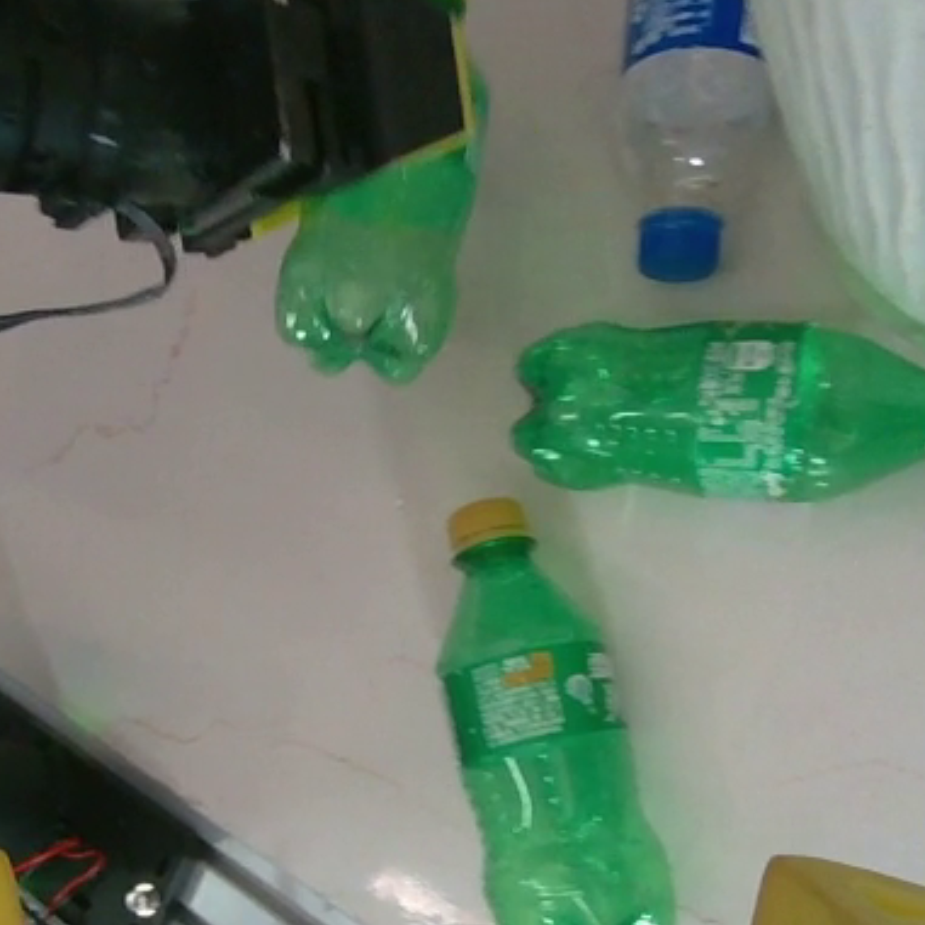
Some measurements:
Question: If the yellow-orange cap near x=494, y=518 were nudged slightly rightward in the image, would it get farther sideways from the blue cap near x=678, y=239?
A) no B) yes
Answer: A

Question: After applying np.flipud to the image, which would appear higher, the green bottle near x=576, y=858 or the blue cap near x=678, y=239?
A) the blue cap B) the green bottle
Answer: B

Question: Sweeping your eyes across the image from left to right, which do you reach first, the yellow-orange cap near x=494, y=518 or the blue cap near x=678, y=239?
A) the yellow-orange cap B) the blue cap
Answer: A

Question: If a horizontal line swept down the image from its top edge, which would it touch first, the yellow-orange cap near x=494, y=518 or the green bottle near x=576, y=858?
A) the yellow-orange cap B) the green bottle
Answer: A

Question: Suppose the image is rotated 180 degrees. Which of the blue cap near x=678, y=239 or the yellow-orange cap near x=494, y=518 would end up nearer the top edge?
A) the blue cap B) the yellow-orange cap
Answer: B

